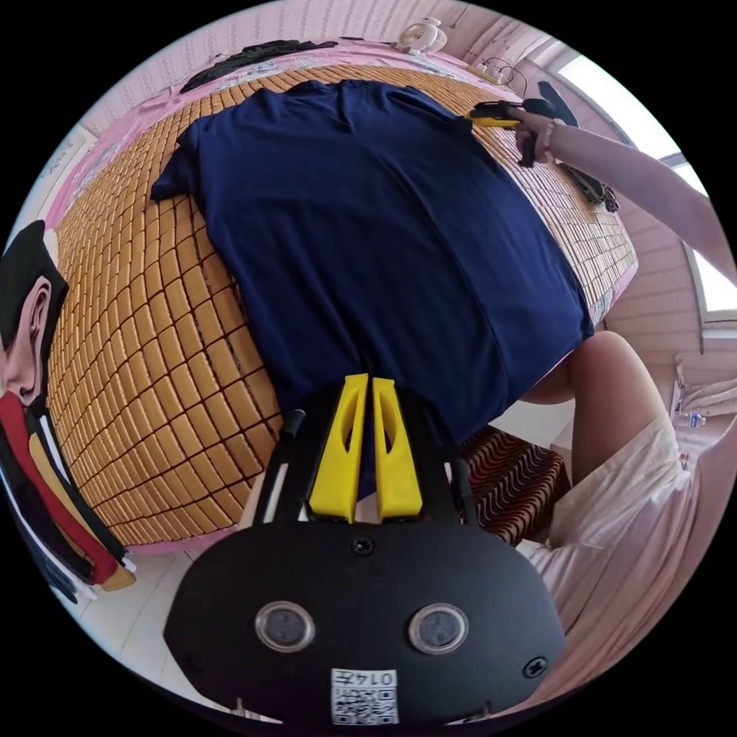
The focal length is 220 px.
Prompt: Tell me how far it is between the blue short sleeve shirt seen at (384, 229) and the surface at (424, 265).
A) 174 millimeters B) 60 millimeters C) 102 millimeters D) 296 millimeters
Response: B

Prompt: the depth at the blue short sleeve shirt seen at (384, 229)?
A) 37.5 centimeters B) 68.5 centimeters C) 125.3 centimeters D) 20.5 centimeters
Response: D

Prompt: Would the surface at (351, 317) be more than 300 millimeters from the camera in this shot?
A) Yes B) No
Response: B

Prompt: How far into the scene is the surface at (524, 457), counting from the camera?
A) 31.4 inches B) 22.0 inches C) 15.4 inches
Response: C

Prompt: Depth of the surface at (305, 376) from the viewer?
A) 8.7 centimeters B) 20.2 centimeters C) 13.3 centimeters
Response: B

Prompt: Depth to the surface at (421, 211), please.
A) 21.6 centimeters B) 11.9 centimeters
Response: A

